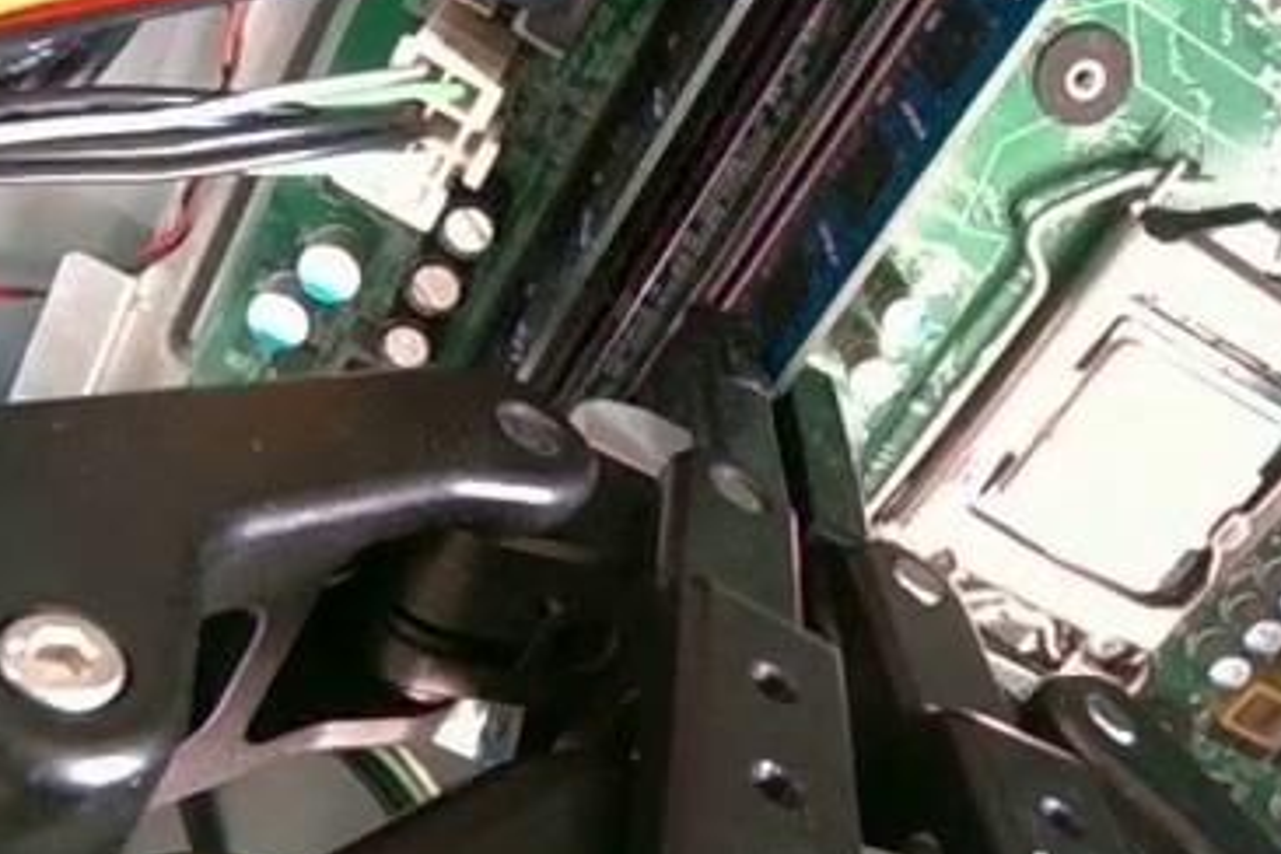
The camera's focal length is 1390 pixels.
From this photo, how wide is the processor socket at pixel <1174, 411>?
The real-world width of the processor socket at pixel <1174, 411> is close to 5.4cm.

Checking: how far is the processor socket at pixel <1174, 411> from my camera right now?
The processor socket at pixel <1174, 411> lies at roughly 18.4cm from the camera.

